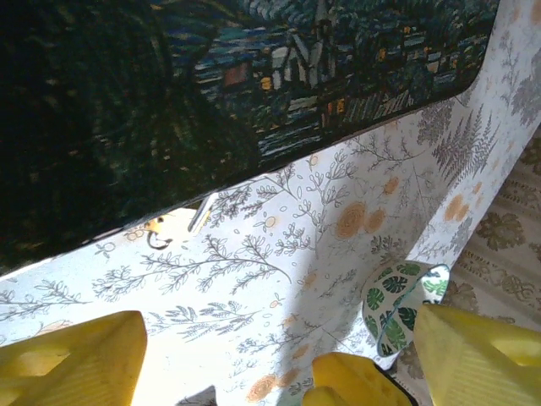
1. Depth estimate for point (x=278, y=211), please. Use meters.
0.24
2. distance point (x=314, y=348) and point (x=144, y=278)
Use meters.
0.25
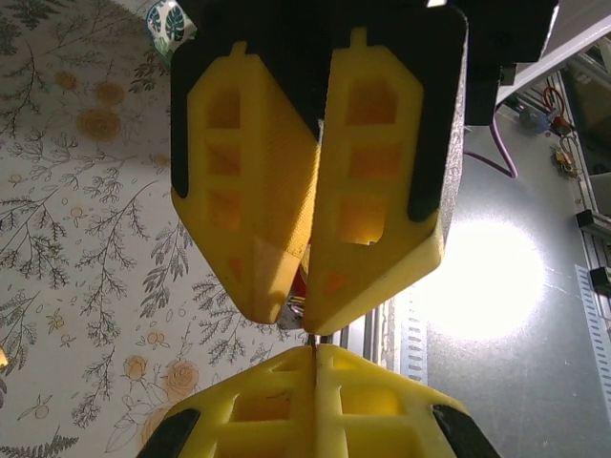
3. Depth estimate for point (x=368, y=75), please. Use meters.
0.08
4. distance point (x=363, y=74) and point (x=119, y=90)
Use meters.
0.40
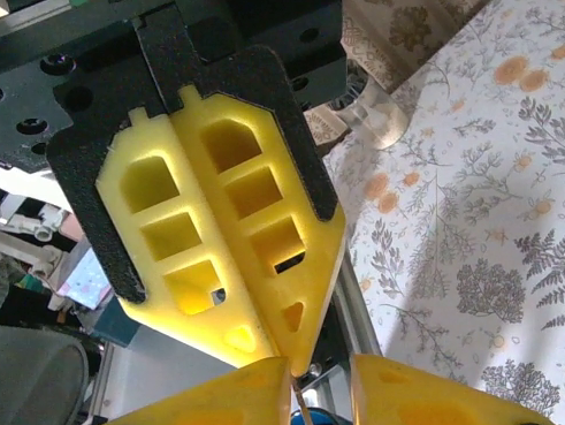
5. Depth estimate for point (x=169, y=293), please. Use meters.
0.09
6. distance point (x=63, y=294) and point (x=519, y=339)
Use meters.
0.79
